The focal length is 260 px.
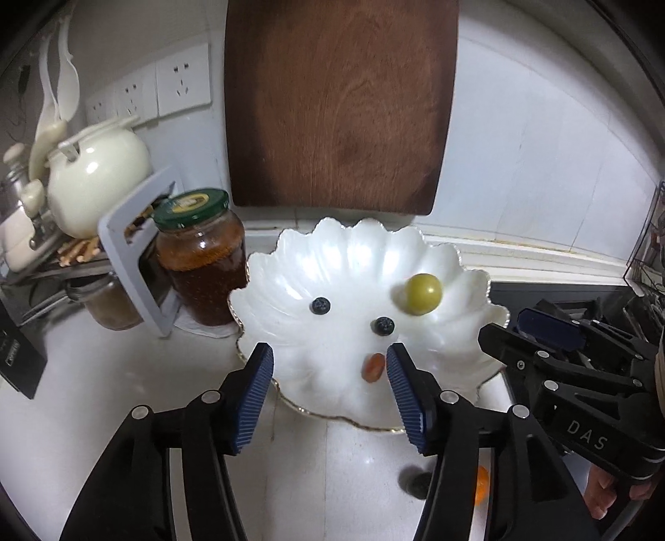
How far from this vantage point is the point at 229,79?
207 mm

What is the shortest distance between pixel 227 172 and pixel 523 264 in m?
0.539

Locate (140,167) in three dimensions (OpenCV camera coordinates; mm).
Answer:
(-228, -139, 223)

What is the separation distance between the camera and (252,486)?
0.158 m

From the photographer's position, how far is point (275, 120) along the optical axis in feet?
0.805

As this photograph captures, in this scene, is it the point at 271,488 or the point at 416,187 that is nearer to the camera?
the point at 271,488

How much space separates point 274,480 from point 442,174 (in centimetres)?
40.7

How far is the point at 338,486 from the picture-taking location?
163mm

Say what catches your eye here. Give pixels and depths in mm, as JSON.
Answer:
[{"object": "red fruit", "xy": [373, 367], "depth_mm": 232}, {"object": "green fruit", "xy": [423, 294], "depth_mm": 274}]

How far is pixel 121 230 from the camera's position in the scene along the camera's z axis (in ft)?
0.571

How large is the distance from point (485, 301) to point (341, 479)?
9.28 inches

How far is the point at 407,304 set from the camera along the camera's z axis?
0.295 m

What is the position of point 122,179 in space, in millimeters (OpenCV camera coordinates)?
(-233, -116, 200)

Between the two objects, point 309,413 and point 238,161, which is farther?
point 238,161

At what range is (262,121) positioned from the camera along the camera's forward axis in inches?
9.64

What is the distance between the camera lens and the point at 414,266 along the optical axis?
34.0 cm

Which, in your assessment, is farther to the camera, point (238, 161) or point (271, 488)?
point (238, 161)

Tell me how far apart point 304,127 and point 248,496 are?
371 mm
